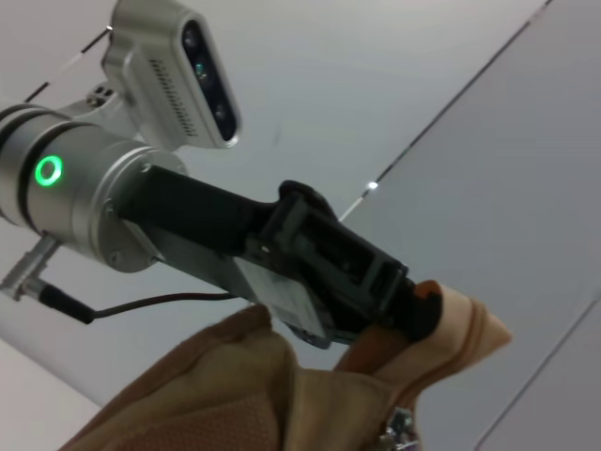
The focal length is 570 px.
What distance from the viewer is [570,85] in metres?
0.735

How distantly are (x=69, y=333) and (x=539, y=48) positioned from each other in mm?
764

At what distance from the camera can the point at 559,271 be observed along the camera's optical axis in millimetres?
576

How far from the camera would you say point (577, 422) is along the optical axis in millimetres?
480

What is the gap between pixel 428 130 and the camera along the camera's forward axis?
33.36 inches

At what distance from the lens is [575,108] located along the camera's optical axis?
704 mm

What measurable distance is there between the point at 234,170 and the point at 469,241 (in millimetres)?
332

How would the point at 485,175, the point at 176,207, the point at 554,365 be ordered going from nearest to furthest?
the point at 176,207 → the point at 554,365 → the point at 485,175

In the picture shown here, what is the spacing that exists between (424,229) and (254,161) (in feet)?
0.847

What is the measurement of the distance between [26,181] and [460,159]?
630 millimetres

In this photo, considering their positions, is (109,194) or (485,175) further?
(485,175)

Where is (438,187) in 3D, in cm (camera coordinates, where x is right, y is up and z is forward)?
(17.3, 5.2, 75.2)

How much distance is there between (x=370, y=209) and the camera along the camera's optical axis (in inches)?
31.58

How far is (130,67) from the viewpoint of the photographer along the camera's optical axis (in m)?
0.253

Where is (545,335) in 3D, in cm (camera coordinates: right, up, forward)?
(22.5, -10.3, 54.2)

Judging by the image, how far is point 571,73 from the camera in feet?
2.457

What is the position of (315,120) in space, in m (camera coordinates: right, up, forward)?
(0.012, 0.154, 0.826)

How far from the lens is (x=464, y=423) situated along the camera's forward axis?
0.534 metres

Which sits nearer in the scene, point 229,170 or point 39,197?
point 39,197

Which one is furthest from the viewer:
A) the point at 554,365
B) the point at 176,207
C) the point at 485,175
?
the point at 485,175

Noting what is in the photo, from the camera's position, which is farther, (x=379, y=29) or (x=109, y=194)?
(x=379, y=29)

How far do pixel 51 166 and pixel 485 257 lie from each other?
1.695ft

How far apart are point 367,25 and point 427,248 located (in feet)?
1.148
